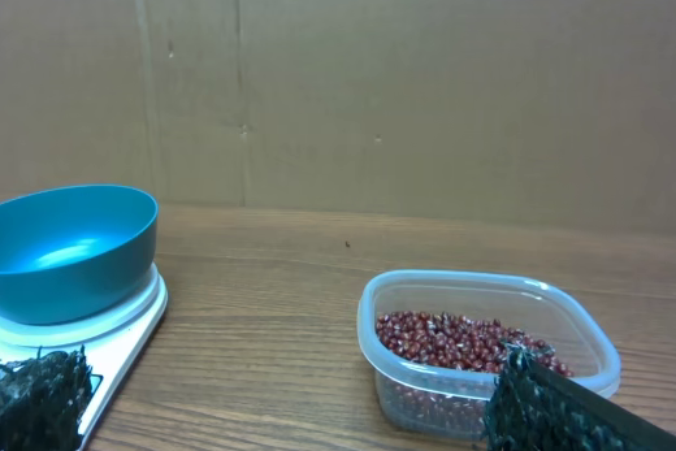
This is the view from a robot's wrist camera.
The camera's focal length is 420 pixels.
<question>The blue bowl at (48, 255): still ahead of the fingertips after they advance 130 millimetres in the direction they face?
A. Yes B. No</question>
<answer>A.</answer>
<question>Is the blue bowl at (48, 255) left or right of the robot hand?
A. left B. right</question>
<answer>A.</answer>
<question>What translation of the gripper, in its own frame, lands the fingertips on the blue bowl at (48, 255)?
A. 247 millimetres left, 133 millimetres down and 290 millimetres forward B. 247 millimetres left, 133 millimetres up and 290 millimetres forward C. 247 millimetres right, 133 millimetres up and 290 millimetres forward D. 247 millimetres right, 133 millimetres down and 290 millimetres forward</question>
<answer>A.</answer>
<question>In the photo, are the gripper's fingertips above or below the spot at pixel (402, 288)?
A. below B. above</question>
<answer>A.</answer>
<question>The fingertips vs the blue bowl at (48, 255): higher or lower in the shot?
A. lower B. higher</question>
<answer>A.</answer>
